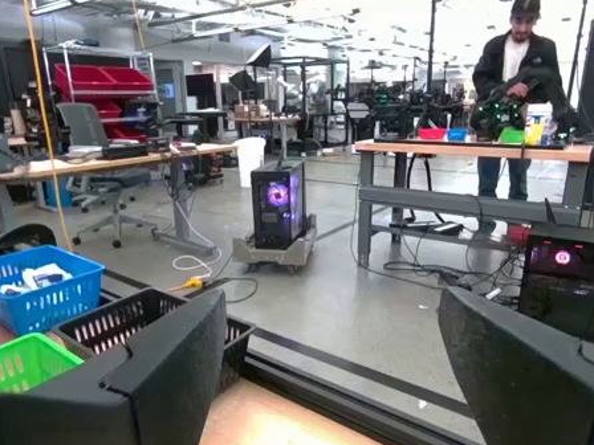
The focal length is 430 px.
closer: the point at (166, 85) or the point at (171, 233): the point at (171, 233)
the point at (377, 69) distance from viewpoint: 471 cm
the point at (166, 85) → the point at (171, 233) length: 211 cm
